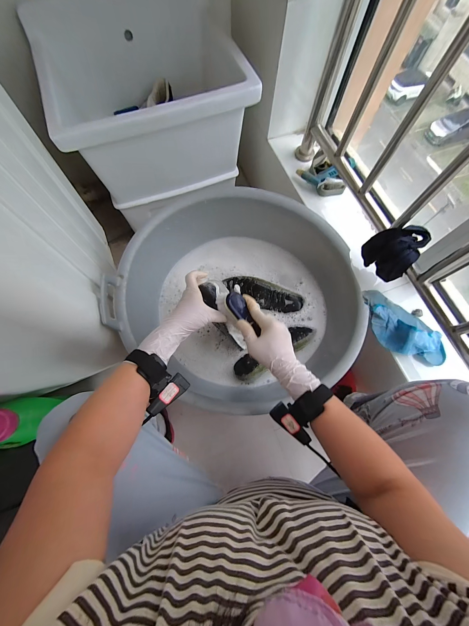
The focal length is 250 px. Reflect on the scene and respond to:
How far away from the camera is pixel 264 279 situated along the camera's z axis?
706 millimetres

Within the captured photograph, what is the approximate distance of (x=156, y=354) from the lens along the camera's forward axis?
35.7cm

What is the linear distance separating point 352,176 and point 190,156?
1.568ft

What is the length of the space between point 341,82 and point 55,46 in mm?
755

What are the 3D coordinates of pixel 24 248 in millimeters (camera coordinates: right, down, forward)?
(-274, -85, 321)

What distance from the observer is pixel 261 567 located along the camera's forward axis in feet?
0.705

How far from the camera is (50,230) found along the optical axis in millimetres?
413

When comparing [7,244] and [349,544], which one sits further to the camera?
[7,244]

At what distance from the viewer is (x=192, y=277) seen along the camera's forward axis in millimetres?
448

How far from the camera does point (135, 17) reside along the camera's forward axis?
67.5cm

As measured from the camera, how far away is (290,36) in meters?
0.574

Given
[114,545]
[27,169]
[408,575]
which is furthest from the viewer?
[27,169]

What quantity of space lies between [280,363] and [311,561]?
0.724 feet

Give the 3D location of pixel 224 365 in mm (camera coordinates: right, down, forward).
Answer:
(-25, 133, 624)

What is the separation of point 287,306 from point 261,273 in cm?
12.2

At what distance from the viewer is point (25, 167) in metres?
0.406

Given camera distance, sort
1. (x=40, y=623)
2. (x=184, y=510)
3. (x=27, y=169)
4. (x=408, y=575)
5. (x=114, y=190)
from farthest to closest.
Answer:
(x=114, y=190) > (x=27, y=169) > (x=184, y=510) > (x=408, y=575) > (x=40, y=623)

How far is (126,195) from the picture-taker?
770mm

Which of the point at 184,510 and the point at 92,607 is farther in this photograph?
the point at 184,510

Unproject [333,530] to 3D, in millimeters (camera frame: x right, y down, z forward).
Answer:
(95, 209, 236)

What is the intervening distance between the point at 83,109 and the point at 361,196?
83.6 cm

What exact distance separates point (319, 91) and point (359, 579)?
87.3 cm

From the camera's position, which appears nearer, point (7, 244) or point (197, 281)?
point (7, 244)
